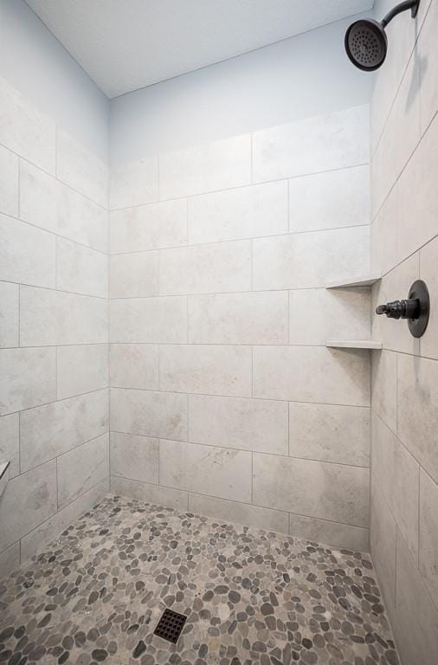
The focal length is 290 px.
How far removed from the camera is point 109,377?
1.78 metres

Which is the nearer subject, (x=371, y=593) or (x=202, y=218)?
(x=371, y=593)

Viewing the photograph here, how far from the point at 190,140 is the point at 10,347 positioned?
54.7 inches

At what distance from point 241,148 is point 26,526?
2075 millimetres

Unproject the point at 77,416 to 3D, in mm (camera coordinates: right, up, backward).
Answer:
(-766, -452, -1550)

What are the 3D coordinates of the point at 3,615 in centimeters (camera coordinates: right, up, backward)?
(-78, -102, -103)

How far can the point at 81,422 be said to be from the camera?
5.17ft

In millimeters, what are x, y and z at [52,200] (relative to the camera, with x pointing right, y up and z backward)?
(-819, 649, -1408)

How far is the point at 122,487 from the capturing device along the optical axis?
175 centimetres

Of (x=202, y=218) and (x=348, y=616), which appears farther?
(x=202, y=218)

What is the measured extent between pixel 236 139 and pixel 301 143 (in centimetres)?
34

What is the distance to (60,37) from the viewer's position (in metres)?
1.41

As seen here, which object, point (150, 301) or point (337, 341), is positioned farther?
point (150, 301)

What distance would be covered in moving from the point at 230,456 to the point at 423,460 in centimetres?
97

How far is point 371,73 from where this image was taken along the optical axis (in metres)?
1.28

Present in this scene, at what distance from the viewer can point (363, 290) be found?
1.30 m

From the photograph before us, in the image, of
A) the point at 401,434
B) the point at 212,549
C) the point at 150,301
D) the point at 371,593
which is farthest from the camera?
the point at 150,301

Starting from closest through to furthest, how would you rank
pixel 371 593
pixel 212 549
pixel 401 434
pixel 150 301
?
1. pixel 401 434
2. pixel 371 593
3. pixel 212 549
4. pixel 150 301

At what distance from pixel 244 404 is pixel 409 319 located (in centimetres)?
90

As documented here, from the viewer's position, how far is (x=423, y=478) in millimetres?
732

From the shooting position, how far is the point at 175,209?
1.61 m

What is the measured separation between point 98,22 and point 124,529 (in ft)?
8.11

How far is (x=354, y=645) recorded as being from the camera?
3.07ft
